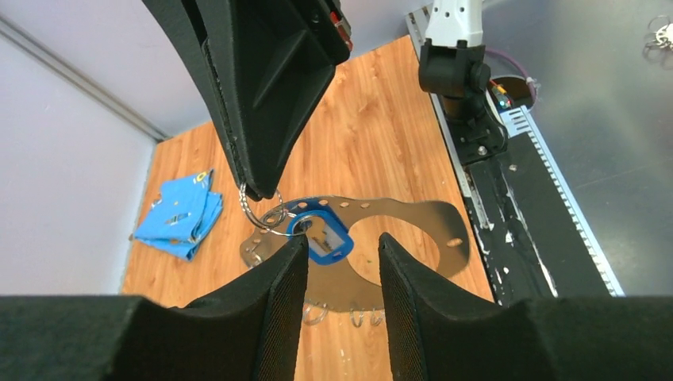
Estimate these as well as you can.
| the surface at (436, 145) depth (from camera) | 564mm |
| the surface at (416, 132) depth (from camera) | 592mm |
| the surface at (1, 158) camera distance | 612mm |
| the surface at (106, 137) distance from lens | 819mm |
| Euclidean distance the surface at (106, 137) to the surface at (1, 158) | 224mm |
